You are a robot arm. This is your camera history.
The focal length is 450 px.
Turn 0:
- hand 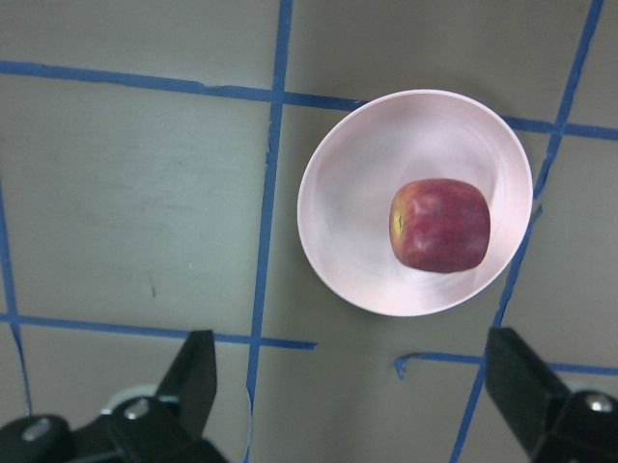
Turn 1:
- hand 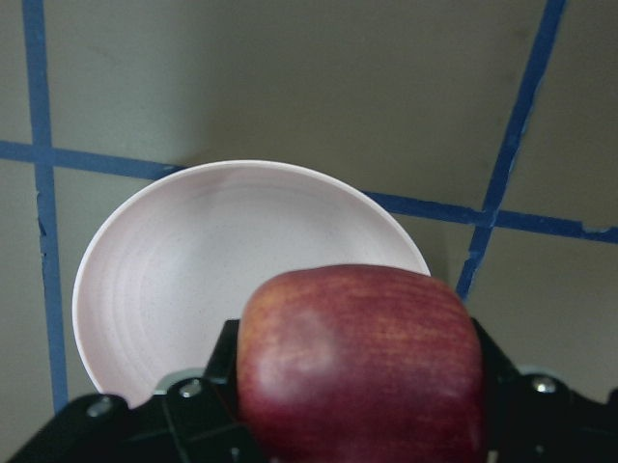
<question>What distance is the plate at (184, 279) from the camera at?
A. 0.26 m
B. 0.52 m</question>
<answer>A.</answer>
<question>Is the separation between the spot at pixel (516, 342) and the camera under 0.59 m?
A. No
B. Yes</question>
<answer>B.</answer>
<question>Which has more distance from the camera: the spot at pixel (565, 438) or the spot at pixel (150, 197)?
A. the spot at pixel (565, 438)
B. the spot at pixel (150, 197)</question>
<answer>B.</answer>
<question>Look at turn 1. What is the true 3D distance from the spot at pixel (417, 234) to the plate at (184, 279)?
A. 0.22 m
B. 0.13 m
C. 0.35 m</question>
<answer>B.</answer>
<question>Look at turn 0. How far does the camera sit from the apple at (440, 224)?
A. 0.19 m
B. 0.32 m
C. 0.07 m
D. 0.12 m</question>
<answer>B.</answer>
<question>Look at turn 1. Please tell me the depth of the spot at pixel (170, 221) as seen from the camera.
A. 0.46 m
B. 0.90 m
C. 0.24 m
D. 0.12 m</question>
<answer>C.</answer>
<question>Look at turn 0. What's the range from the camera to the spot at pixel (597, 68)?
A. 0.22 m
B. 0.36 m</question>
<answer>B.</answer>
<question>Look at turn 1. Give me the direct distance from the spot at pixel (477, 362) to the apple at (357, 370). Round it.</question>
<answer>0.03 m</answer>
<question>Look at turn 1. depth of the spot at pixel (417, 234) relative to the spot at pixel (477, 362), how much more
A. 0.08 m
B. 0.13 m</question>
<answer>B.</answer>
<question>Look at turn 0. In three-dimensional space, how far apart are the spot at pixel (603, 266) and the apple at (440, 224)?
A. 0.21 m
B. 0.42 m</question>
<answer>A.</answer>
